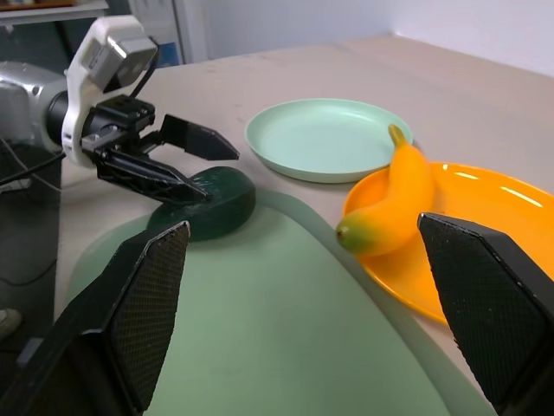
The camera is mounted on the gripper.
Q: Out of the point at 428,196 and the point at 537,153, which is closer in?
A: The point at 428,196.
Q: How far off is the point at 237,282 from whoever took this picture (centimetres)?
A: 24.8 centimeters.
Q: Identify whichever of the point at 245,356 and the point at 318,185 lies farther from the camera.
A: The point at 318,185.
